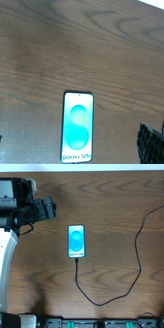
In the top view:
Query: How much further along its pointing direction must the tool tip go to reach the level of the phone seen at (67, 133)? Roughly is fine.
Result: 0.18 m
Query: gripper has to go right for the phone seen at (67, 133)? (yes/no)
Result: no
